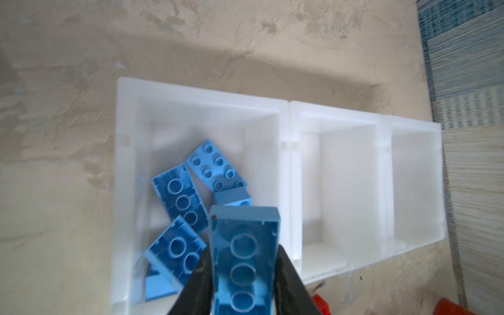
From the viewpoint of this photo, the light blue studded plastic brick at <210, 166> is 0.175 m away.
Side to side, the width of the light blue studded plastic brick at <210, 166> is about 0.031 m.
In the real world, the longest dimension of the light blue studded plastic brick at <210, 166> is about 0.050 m.
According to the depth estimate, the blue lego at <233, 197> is 0.167 m from the camera.
